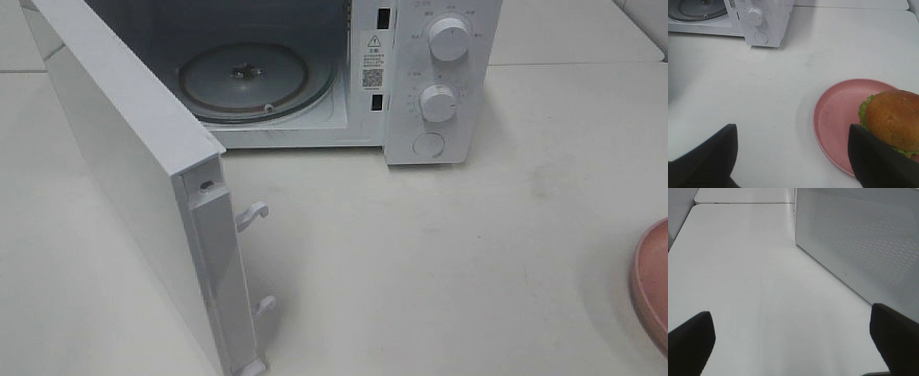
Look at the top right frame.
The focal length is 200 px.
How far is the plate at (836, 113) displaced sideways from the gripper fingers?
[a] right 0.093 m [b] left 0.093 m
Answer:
[a]
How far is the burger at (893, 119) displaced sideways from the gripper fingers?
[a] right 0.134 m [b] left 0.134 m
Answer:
[a]
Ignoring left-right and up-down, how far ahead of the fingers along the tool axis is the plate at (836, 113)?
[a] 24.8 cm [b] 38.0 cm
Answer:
[a]
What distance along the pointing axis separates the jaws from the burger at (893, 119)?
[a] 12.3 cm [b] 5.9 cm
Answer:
[a]
